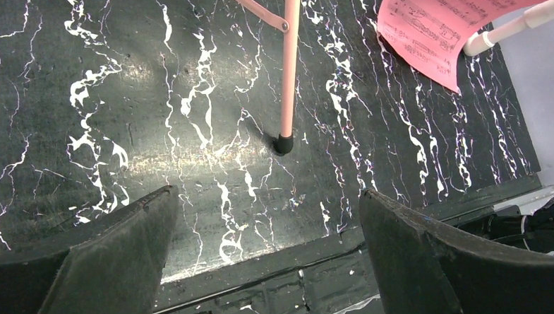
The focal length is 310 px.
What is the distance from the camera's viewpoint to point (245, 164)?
0.368m

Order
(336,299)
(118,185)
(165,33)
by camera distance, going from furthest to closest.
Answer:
(336,299)
(165,33)
(118,185)

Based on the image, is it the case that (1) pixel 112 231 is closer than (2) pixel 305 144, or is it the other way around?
(1) pixel 112 231

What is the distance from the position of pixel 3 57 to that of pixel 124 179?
158 millimetres

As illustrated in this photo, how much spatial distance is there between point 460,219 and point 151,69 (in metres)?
0.537

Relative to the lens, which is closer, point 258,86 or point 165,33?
point 165,33

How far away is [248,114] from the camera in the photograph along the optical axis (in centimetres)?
38.4

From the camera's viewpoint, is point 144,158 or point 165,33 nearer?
point 144,158

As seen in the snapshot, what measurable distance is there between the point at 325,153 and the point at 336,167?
0.082 ft

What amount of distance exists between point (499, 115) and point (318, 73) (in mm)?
461

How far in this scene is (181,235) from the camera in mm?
319

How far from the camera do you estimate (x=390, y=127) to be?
49.3cm

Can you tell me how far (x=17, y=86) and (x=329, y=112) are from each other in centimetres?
36.1

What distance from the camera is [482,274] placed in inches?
2.52

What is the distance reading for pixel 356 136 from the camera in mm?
456

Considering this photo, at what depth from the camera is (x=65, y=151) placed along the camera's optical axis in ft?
0.943

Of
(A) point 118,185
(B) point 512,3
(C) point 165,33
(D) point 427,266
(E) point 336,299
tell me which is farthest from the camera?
(B) point 512,3

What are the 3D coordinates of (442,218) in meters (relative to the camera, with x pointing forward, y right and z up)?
(0.505, 0.274, -0.102)

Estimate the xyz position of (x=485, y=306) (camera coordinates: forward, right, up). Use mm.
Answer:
(64, 44, -31)

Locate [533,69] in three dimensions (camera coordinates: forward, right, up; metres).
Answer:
(0.688, 0.578, 0.197)

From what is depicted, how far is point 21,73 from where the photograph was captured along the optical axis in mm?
285

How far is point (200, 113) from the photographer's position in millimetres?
356

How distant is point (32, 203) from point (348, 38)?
46.7 centimetres
